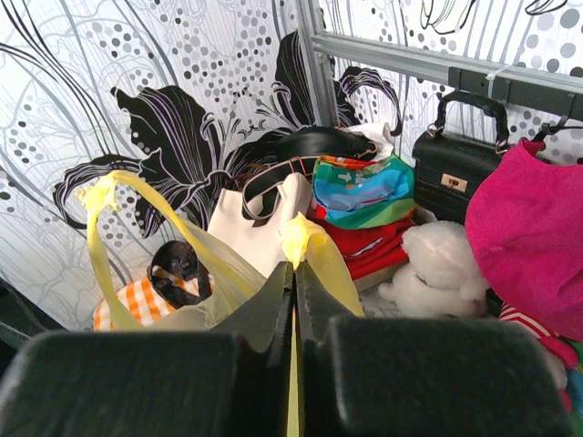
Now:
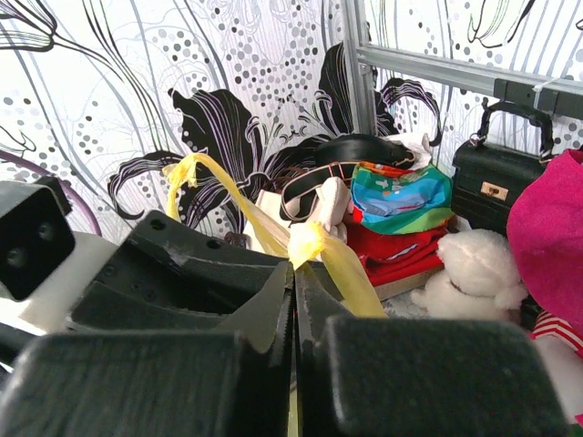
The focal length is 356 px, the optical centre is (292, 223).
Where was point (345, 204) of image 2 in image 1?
[308, 200]
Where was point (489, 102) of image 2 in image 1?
[445, 91]
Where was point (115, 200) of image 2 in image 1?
[63, 210]
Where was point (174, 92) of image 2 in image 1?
[117, 91]
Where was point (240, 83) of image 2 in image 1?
[190, 78]
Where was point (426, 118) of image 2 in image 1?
[386, 107]
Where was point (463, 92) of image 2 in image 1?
[419, 80]
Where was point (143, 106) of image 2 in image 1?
[84, 107]
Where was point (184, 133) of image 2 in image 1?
[133, 134]
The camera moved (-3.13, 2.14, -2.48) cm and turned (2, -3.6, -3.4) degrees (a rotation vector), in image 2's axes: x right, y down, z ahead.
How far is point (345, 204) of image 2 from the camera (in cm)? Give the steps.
Same point in image 1: (308, 200)
Lens distortion: small
With the camera's turn undone = (308, 200) rotated by (-2, 3.6, 3.4) degrees = (331, 214)
Shift in x = 331 − 345 = -14 px
Pixels from centre = 331 − 292 = 39 px
Depth = (focal length × move right − pixels from centre × move ahead) / shift = (356 × (-3.13) − 39 × (-2.48)) / (-14) = (-1114.28 − (-96.72)) / (-14) = -1017.56 / (-14) = 72.7 cm
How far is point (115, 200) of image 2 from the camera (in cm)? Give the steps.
Same point in image 1: (63, 210)
Lens distortion: small
With the camera's turn undone = (63, 210) rotated by (-2, 3.6, 3.4) degrees = (94, 210)
Shift in x = 94 − 115 = -21 px
Pixels from centre = 94 − 292 = -198 px
Depth = (focal length × move right − pixels from centre × move ahead) / shift = (356 × (-3.13) − (-198) × (-2.48)) / (-21) = (-1114.28 − 491.04) / (-21) = -1605.32 / (-21) = 76.4 cm
